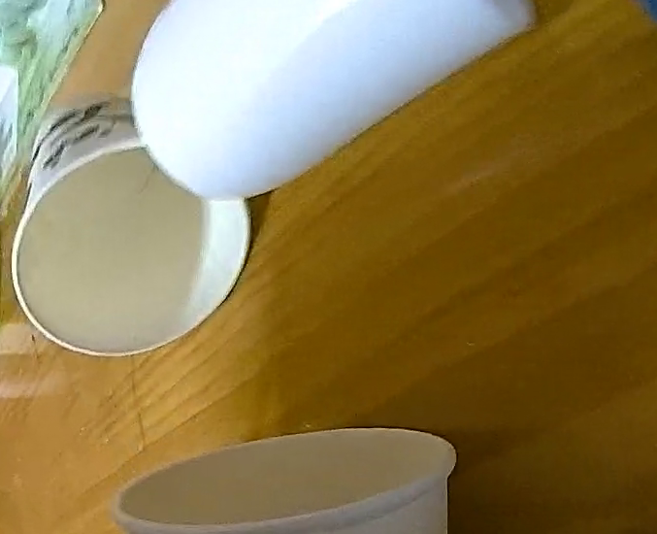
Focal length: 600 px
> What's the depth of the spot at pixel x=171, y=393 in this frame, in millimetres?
212 millimetres
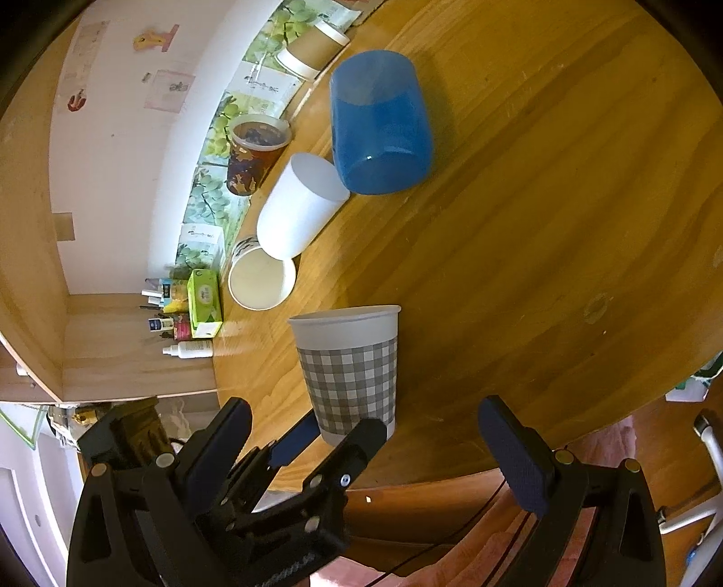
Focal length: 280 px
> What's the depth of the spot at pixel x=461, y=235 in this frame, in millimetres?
151 millimetres
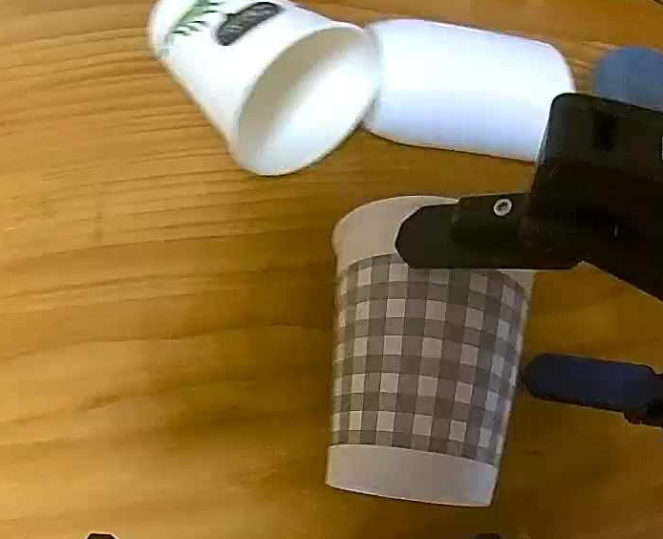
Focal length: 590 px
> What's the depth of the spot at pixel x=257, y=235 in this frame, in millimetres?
230 millimetres
